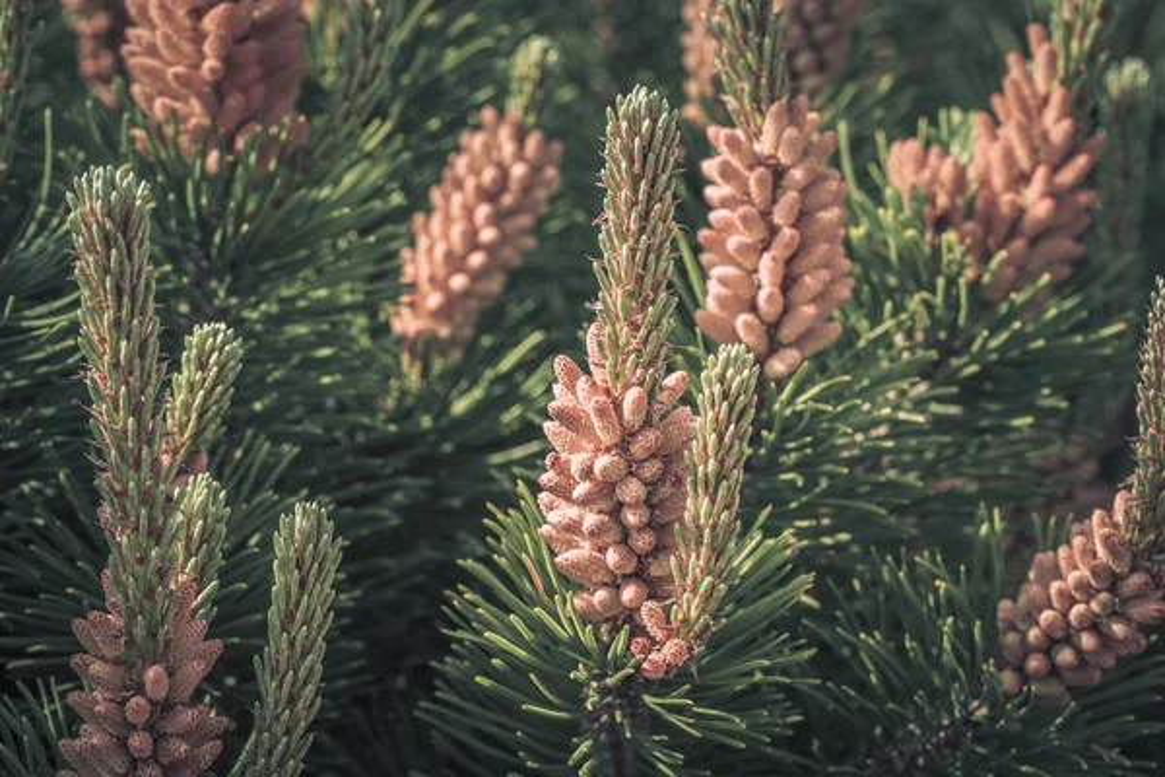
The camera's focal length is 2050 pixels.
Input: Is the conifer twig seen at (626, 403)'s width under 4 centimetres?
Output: yes
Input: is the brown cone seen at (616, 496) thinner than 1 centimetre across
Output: no
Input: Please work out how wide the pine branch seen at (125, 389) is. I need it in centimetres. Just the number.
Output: 1.1
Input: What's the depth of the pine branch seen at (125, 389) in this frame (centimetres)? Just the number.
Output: 32.9
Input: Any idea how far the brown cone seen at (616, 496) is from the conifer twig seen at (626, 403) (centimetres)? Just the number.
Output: 1.7
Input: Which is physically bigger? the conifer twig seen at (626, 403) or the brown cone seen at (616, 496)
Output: conifer twig
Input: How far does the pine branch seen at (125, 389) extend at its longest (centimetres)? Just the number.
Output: 8.0
